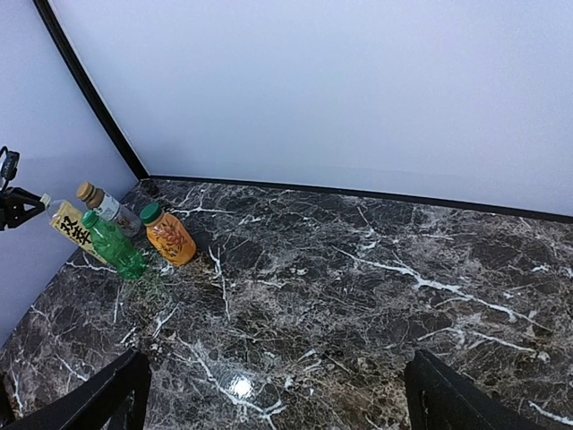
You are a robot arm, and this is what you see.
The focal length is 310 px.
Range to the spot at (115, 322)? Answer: 484 mm
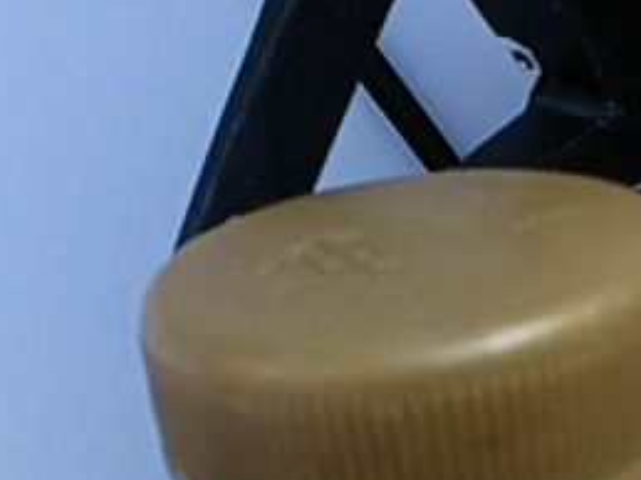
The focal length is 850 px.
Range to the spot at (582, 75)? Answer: 111 mm
